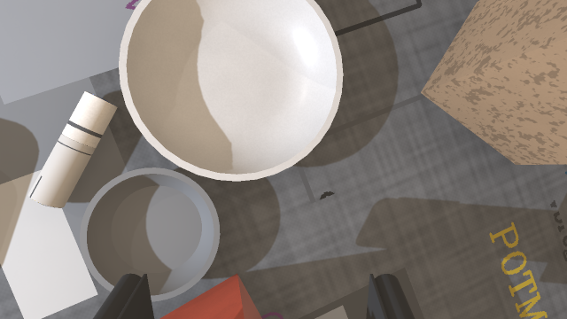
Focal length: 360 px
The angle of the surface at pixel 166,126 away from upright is 45°.
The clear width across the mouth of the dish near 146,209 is 5.1cm.
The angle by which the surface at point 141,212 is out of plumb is 90°.
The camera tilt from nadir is 10°.
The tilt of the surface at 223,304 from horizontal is 90°.
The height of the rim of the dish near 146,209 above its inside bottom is 1.3cm.
